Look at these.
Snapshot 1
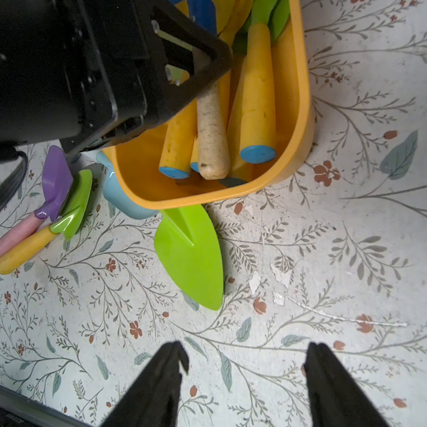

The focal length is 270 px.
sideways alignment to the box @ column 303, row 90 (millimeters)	right 31
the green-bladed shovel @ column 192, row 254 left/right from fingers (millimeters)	left 53
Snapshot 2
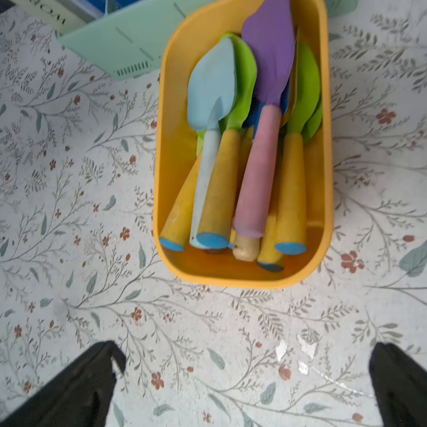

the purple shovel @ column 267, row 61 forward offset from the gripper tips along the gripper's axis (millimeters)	221
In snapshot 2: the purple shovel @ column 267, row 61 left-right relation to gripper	right
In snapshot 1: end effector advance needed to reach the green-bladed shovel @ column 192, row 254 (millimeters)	151
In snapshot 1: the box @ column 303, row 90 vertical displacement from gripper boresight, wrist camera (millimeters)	up 72
